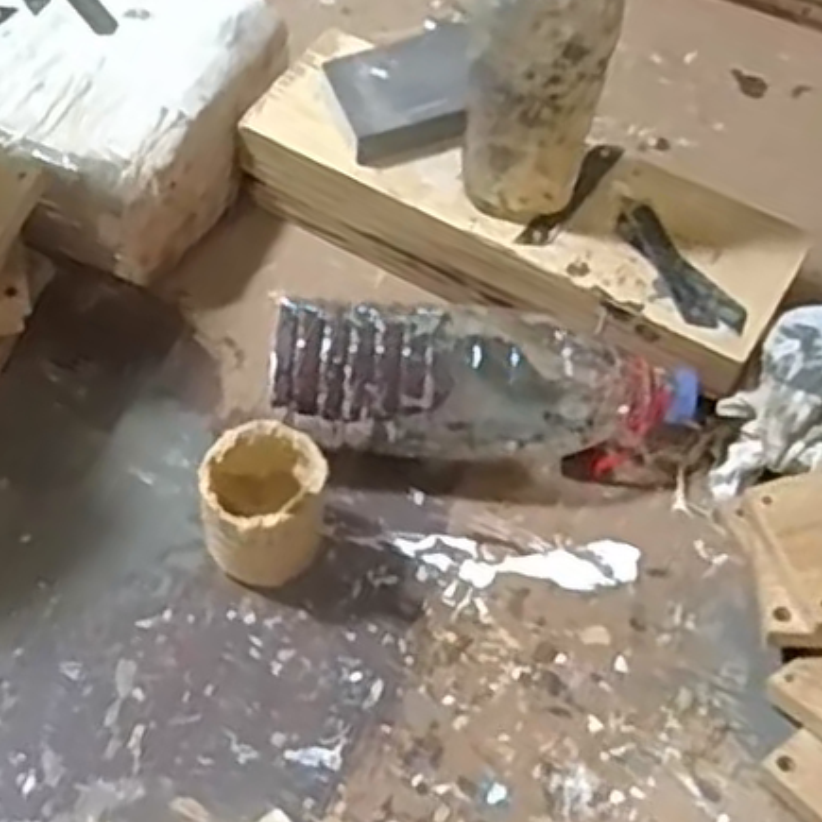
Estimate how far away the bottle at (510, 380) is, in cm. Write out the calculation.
Opposite edges: (270, 377), (701, 399)
True size ≈ 24.2 cm
Apparent size = √((701 - 270)² + (399 - 377)²) = 432 px
Focal length ≈ 1140 px
Depth = focal length × true size / apparent size = 1140 × 24.2 / 432 = 63.9 cm
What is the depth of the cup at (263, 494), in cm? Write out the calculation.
Opposite edges: (262, 418), (262, 590)
True size ≈ 9.2 cm
Apparent size = 590 - 418 = 172 px
Depth = focal length × true size / apparent size = 1140 × 9.2 / 172 = 61.0 cm
